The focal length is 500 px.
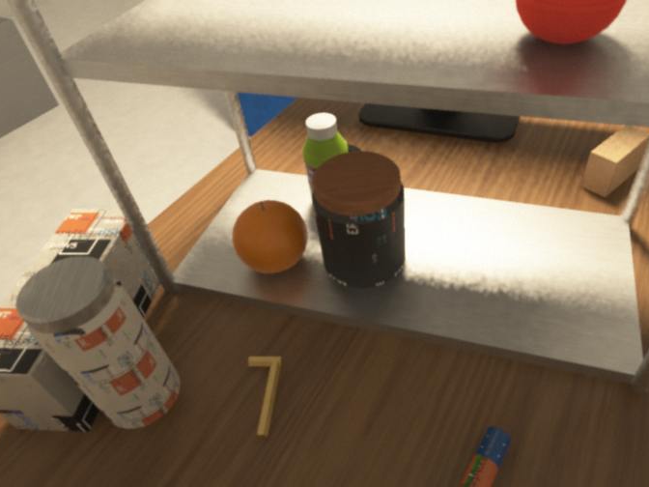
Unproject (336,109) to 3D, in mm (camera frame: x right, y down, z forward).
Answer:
(19, -200, 742)

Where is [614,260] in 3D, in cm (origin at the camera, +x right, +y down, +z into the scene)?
(27.7, 1.6, 45.2)

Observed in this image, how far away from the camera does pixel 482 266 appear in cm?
46.9

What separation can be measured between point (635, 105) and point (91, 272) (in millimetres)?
335

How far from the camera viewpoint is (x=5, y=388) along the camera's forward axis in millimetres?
376

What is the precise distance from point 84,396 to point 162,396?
0.207 ft

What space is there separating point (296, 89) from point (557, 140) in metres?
0.456

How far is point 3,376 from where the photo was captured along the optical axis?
36.2 centimetres

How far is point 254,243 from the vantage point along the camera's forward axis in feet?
1.490

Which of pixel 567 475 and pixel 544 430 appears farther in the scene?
pixel 544 430

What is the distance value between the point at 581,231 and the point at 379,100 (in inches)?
12.31

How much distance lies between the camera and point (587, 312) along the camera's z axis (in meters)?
0.415

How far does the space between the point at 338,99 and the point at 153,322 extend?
308 mm

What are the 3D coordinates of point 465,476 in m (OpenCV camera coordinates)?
(0.097, 0.161, 0.335)

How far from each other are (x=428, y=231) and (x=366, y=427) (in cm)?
21.5

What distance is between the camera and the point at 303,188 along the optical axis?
1.937ft

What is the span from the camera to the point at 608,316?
16.12 inches

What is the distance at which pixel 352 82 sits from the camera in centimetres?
28.2

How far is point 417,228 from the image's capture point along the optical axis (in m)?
0.518
